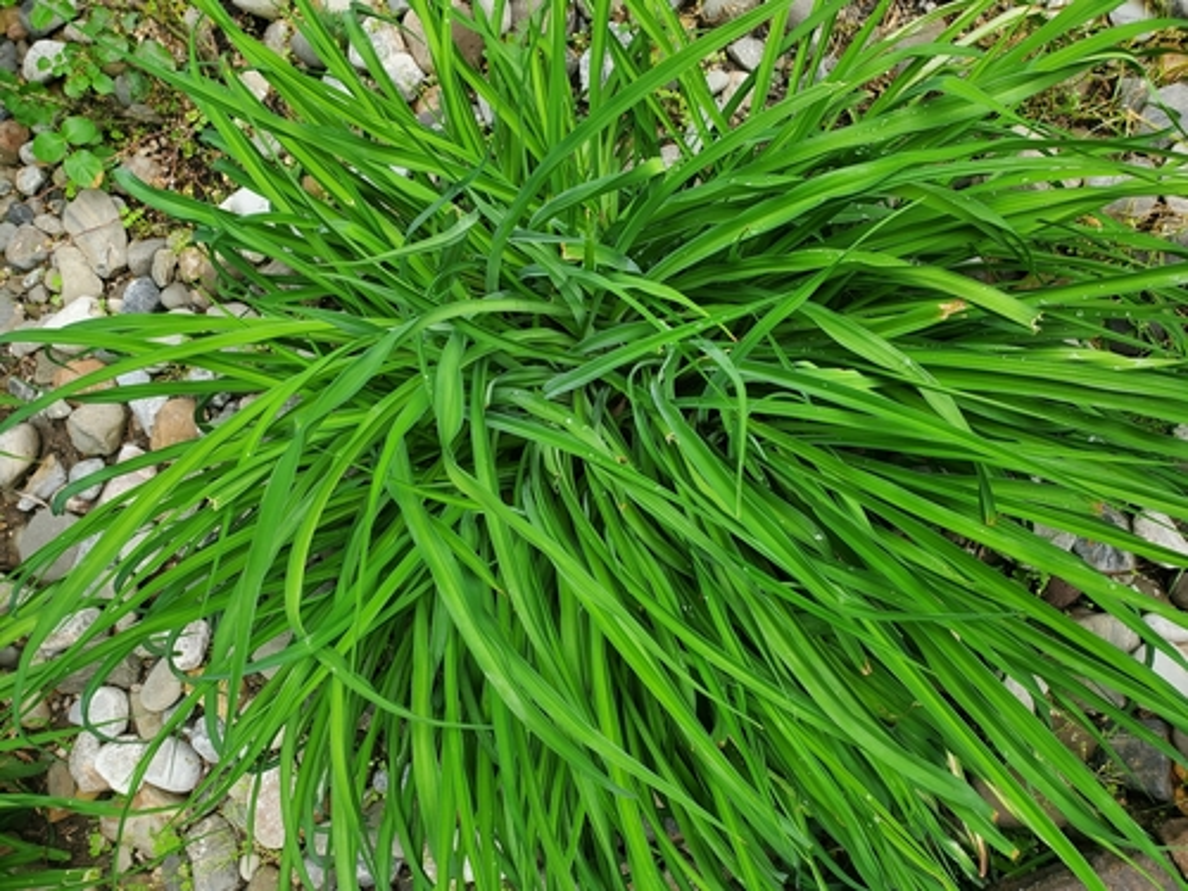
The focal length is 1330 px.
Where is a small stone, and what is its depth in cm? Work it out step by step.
Position in the image: (98, 231)
Edges: (81, 191), (115, 272)
Span in pixels = sqrt((115 - 81)^2 + (272 - 191)^2) = 88 px
Actual span ≈ 5.2 cm
Depth = focal length * actual span / span in pixels = 1330 * 5.2 / 88 = 78.6 cm
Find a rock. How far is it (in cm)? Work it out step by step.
Position in the image: (158, 771)
Edges: (96, 761), (200, 768)
Span in pixels = sqrt((200 - 96)^2 + (768 - 761)^2) = 104 px
Actual span ≈ 5.7 cm
Depth = focal length * actual span / span in pixels = 1330 * 5.7 / 104 = 72.9 cm
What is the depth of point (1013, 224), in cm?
59.5
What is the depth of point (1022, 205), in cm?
59.3
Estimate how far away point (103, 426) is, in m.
0.764
